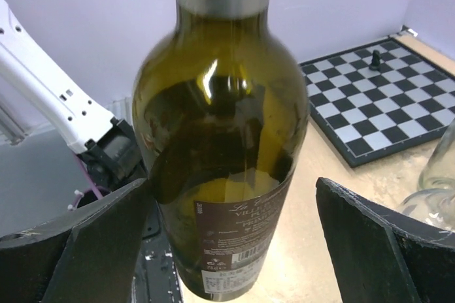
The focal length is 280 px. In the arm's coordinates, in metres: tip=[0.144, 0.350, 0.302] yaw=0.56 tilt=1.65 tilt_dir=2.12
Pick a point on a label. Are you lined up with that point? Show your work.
Label: at (236, 224)
Where the gripper would land, going straight down: (231, 200)
Error right in the image ≈ 0.004 m
Error up in the image ≈ -0.024 m
Image right, in the arm's axes = (cos(yaw), sin(yaw)) = (cos(0.56), sin(0.56)) = (0.847, 0.531)
Image up, in the arm's axes = (-sin(yaw), cos(yaw)) = (-0.531, 0.847)
Move = error right × image right + error up × image up = 0.004 × (0.847, 0.531) + (-0.024) × (-0.531, 0.847) = (0.016, -0.018) m
Target = tip + move = (0.144, 0.350) + (0.016, -0.018) = (0.160, 0.332) m
Length of the move = √(0.016² + (-0.018)²) = 0.024 m
Lined up (within 0.02 m)? 0.024 ≥ 0.02, so no
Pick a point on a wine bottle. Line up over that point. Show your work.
Wine bottle: at (221, 110)
Where the gripper would land, going straight down: (231, 200)
Error right in the image ≈ 0.006 m, after correcting for the viewing angle (in raw pixels, the point is left of the landing spot)
Error up in the image ≈ -0.017 m, after correcting for the viewing angle (in raw pixels, the point is above the landing spot)
Image right, in the arm's axes = (cos(yaw), sin(yaw)) = (cos(0.56), sin(0.56)) = (0.847, 0.531)
Image up, in the arm's axes = (-sin(yaw), cos(yaw)) = (-0.531, 0.847)
Move = error right × image right + error up × image up = 0.006 × (0.847, 0.531) + (-0.017) × (-0.531, 0.847) = (0.014, -0.011) m
Target = tip + move = (0.144, 0.350) + (0.014, -0.011) = (0.158, 0.339) m
Length of the move = √(0.014² + (-0.011)²) = 0.018 m
Already lined up (within 0.02 m)? 0.018 < 0.02, so yes
